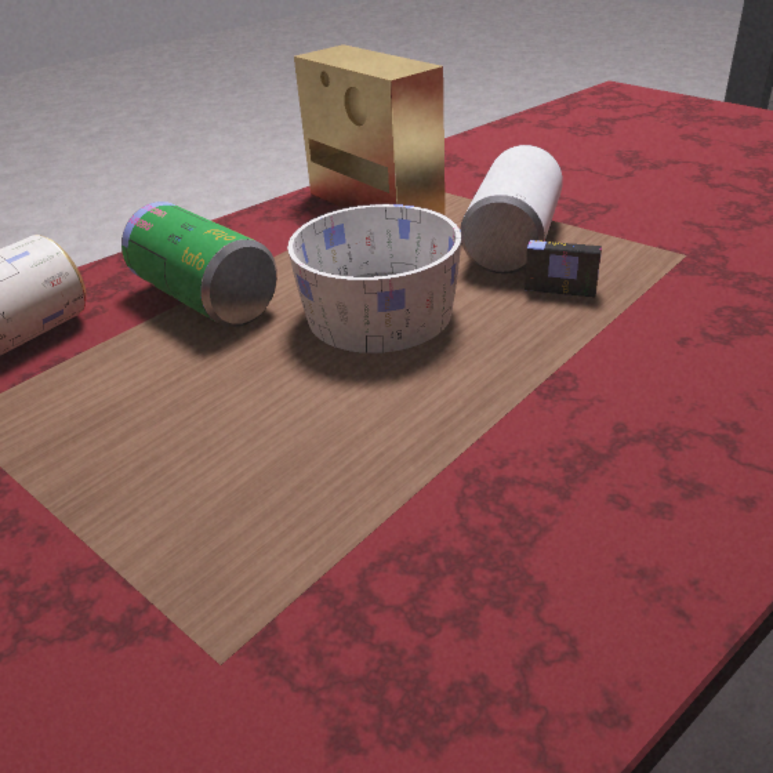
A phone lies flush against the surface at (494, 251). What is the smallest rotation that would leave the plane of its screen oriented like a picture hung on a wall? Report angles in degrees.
0 degrees
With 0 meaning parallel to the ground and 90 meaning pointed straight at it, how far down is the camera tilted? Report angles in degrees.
36 degrees
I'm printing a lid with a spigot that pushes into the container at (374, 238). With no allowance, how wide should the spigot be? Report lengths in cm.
11.5 cm
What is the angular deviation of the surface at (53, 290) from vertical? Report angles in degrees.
11 degrees
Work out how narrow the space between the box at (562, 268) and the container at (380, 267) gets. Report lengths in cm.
5.5 cm
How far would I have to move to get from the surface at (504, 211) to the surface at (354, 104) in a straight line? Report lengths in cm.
18.7 cm
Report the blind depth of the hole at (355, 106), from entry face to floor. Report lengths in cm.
0.5 cm
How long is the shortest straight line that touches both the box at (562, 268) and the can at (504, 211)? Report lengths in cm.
0.7 cm
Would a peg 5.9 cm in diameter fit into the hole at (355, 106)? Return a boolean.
false
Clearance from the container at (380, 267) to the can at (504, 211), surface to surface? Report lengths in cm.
3.0 cm
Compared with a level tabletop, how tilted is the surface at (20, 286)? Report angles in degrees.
57 degrees
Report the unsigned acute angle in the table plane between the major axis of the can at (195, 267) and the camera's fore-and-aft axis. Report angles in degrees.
42 degrees
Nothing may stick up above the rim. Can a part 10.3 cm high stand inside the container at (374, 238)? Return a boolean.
false
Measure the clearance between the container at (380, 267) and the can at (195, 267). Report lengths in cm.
1.7 cm
